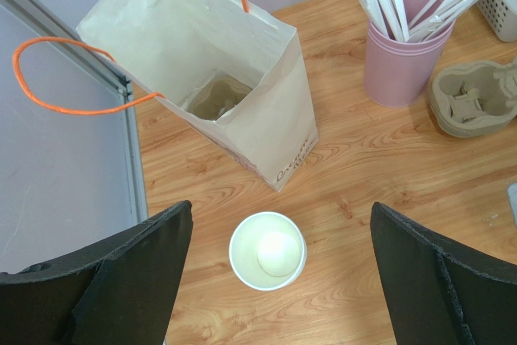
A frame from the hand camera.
Question: Which way do you shift the gripper sideways to narrow the gap between it and the paper bag at [182, 39]?
Answer: Left.

Question: If someone slid the paper bag at [182, 39] over to the cup at [268, 243], would it travel up or down in the frame?
Answer: Down.

Question: which direction does the paper bag at [182, 39] need to be dragged to reach the cup at [268, 243], right or left?
Answer: Right.

Question: If the gripper moves 8.1 inches straight forward, do its fingertips overshoot the position level with the paper bag at [182, 39]? Reply YES or NO.
Answer: NO.

